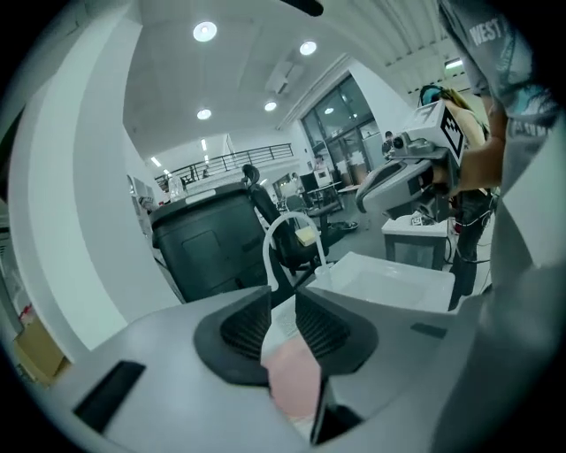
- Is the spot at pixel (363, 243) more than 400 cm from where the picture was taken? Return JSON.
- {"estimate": false}
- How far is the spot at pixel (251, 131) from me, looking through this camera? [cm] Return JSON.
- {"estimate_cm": 556.4}
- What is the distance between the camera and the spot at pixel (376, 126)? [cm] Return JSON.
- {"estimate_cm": 330.7}
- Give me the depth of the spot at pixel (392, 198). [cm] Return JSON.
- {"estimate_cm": 11.8}
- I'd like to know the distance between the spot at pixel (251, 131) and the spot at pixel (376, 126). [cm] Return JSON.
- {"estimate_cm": 526.7}
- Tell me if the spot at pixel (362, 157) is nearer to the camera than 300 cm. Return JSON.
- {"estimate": false}
